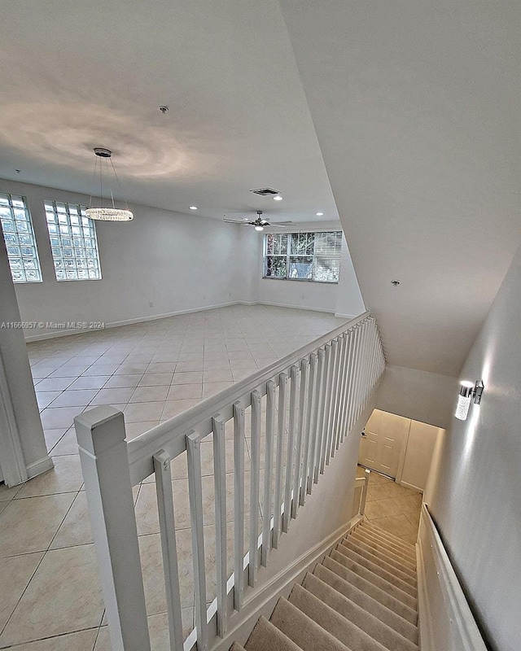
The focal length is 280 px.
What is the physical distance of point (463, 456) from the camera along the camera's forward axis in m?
2.47

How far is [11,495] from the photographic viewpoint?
1758 mm

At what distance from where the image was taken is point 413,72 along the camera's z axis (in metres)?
1.10

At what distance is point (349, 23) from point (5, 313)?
2206 mm

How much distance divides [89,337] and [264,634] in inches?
200

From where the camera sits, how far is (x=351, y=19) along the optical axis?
101 cm

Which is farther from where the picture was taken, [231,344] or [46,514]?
[231,344]

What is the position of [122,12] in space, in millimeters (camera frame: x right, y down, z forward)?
(-628, -1424, 1283)

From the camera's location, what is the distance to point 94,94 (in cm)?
190

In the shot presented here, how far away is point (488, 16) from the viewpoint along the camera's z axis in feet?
2.92

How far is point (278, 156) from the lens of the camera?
9.45 feet

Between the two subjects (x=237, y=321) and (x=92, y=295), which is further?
(x=237, y=321)

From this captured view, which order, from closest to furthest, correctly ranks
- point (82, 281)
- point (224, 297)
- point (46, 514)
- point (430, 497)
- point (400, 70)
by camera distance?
point (400, 70), point (46, 514), point (430, 497), point (82, 281), point (224, 297)

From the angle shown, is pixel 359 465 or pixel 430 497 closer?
pixel 430 497

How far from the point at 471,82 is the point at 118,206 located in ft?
20.3

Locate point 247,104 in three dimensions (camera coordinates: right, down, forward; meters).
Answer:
(-0.09, -1.55, 1.97)

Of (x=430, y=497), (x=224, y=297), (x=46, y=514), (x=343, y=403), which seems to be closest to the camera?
(x=46, y=514)

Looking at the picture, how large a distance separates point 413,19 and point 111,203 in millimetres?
5942

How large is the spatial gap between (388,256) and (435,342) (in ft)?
5.29

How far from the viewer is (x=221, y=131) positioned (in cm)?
238

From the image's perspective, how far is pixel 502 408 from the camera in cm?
164

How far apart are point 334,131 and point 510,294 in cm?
156

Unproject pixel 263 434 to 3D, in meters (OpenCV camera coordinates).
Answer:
(0.03, 1.04, 2.71)
